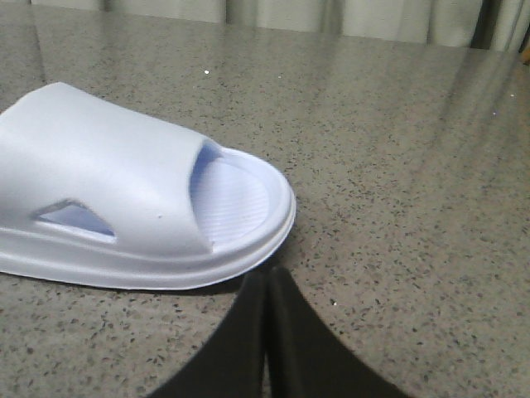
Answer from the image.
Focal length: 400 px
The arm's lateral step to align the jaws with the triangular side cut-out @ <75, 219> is 8.0 cm left.
